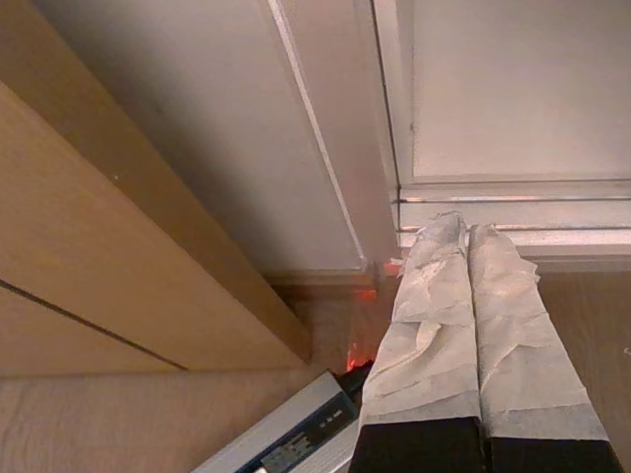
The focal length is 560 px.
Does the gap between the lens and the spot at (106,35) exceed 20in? no
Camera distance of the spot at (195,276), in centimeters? approximately 44.1cm
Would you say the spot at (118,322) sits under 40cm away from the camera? no
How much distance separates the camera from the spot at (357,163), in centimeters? approximately 50.1cm
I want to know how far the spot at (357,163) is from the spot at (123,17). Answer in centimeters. approximately 21.3cm
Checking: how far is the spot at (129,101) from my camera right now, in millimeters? approximately 443mm
